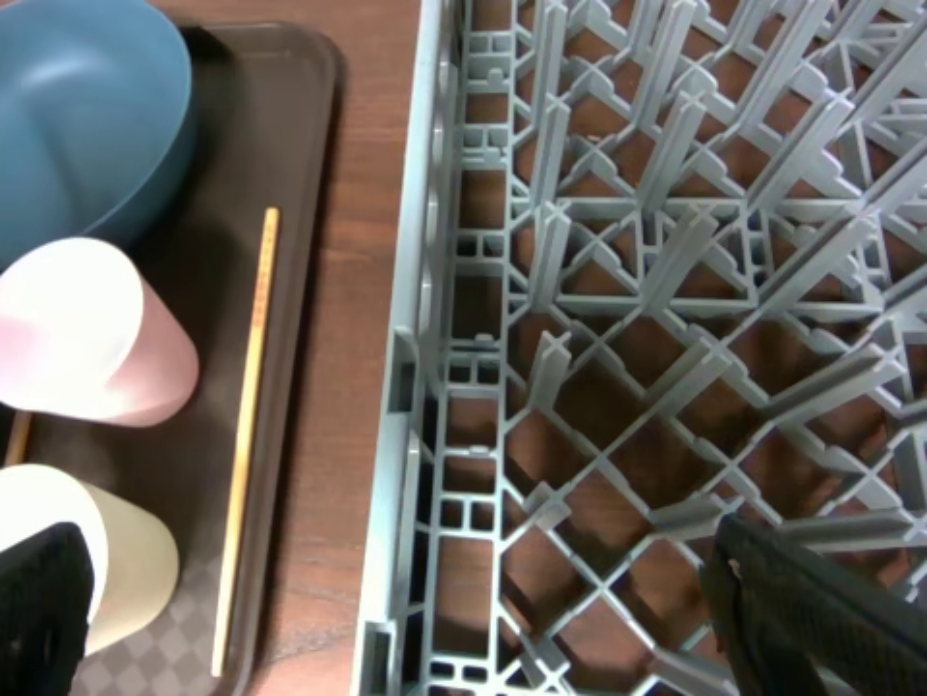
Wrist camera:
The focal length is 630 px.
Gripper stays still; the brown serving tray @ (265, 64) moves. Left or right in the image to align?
right

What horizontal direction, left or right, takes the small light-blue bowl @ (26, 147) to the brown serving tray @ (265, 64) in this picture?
right

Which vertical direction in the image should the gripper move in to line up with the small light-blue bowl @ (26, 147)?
up

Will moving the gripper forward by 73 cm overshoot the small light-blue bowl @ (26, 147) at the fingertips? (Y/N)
Y

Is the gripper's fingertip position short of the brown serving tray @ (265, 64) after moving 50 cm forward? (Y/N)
N

